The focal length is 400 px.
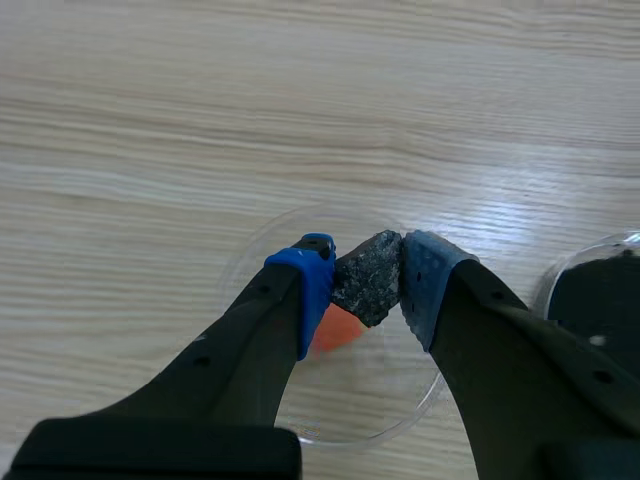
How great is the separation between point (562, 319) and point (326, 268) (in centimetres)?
10.3

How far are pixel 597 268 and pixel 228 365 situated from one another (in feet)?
0.541

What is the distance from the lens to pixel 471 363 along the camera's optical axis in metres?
0.105

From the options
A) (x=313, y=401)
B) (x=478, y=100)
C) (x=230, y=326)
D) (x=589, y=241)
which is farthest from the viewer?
(x=478, y=100)

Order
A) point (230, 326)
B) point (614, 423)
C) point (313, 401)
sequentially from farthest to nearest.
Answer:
point (313, 401) > point (230, 326) > point (614, 423)

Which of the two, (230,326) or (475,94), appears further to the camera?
(475,94)

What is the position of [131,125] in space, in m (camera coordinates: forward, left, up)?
(0.188, 0.093, 0.059)

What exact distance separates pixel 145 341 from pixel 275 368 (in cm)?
8.1

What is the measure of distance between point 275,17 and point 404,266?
0.506 feet

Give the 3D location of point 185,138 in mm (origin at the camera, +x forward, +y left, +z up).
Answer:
(186, 65, 52)

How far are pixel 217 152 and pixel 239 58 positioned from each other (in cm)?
5.5

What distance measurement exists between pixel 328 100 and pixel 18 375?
0.178 meters

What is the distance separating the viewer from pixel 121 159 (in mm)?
183

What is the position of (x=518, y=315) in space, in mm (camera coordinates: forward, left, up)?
(92, -46, -16)

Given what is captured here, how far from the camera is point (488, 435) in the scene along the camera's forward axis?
0.320 feet

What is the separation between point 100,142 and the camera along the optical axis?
18.5cm

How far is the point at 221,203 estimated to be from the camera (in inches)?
6.94

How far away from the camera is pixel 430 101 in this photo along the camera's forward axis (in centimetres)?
19.3

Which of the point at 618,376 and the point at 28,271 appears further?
the point at 28,271

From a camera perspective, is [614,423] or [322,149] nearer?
[614,423]

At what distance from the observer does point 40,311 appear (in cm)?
16.1

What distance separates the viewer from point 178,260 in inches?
6.62

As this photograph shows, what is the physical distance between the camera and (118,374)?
0.154 meters
